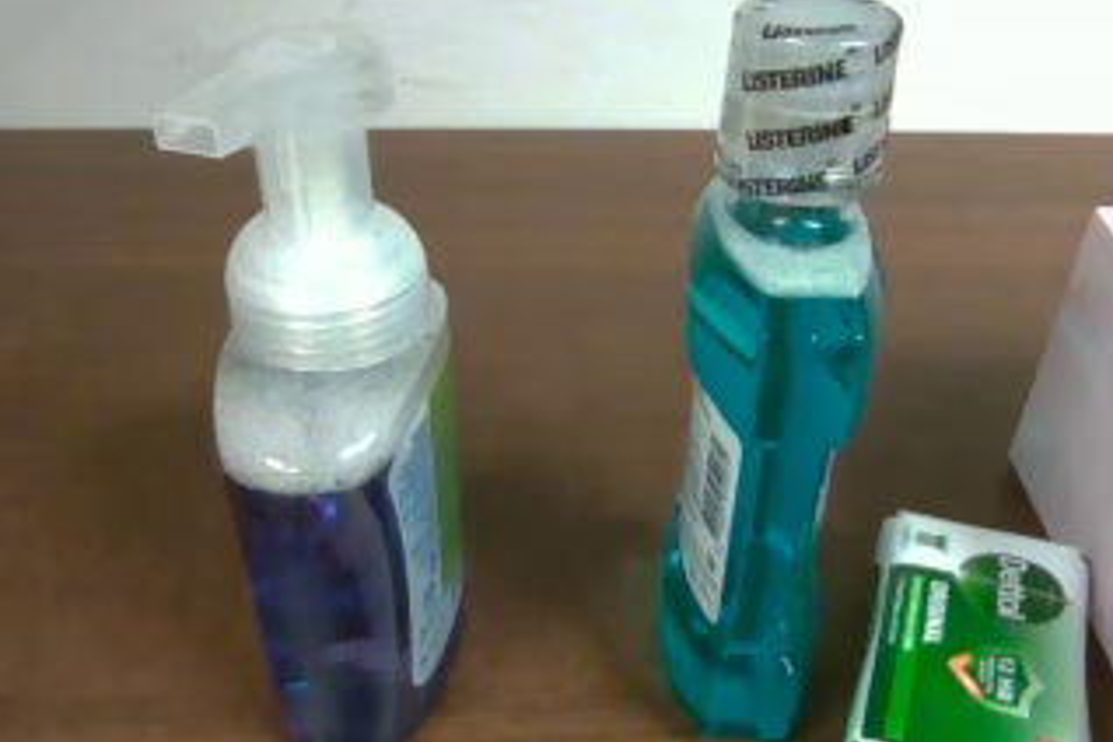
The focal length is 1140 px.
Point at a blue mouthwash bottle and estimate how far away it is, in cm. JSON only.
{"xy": [782, 334], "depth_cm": 22.6}
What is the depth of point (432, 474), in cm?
25.7
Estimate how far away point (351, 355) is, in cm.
22.6
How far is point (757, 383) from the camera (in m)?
0.232
